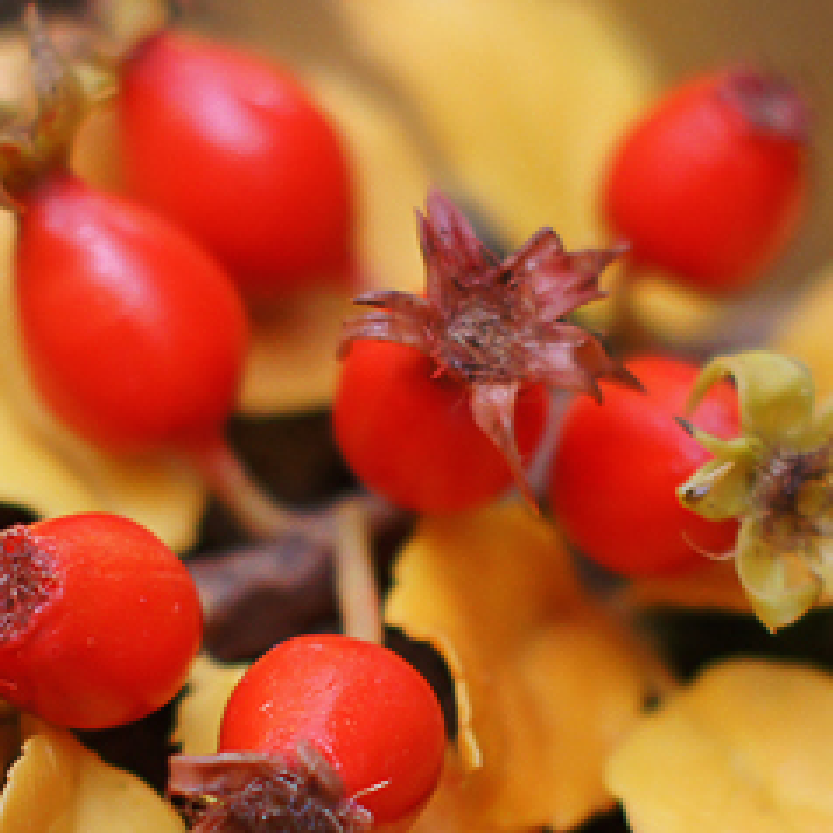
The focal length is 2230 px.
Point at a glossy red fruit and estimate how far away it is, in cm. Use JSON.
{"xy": [309, 778], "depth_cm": 11.5}
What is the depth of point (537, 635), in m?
0.143
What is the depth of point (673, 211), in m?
0.156
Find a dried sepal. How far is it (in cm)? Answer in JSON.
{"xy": [498, 320], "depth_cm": 12.5}
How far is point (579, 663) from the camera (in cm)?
14.2
